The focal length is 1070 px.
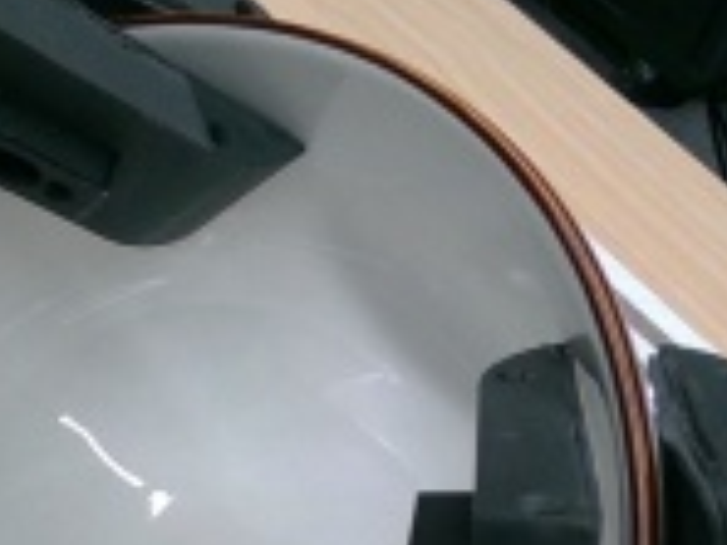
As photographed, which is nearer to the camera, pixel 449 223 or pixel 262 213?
pixel 449 223

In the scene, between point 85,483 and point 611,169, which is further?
point 611,169

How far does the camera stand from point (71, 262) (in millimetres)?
144

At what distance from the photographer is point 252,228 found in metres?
0.13

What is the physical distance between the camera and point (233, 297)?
0.453ft

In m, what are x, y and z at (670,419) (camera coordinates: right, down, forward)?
(0.024, 0.012, 0.081)

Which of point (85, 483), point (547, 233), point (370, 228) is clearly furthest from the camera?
point (85, 483)

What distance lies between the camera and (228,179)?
121 millimetres

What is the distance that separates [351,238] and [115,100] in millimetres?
28

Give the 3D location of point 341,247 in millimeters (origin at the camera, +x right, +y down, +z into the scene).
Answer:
(-2, -3, 125)

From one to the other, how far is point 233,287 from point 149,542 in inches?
1.36

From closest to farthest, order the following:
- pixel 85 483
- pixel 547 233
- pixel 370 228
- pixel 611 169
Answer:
pixel 547 233 → pixel 370 228 → pixel 85 483 → pixel 611 169

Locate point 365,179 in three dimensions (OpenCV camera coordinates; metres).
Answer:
(0.001, -0.009, 0.112)

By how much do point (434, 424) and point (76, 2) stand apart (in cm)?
6.3

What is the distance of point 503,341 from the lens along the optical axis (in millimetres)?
111

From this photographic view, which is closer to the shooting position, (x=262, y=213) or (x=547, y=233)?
(x=547, y=233)

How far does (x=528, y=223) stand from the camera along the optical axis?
9.2 cm

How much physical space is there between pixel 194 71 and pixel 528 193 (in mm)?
50

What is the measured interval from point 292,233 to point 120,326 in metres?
0.03

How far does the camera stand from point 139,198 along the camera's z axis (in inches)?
4.94

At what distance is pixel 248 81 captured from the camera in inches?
4.82

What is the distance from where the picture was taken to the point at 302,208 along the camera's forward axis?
12.4 cm

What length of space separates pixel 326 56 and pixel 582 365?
3.7 cm
